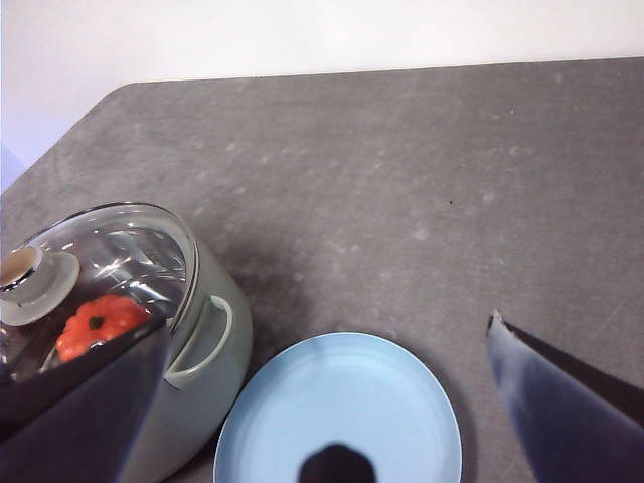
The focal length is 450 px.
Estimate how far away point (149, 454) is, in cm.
34.9
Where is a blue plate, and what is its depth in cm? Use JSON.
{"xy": [349, 389], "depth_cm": 41.2}
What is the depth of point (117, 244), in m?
0.45
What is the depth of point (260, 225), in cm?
58.8
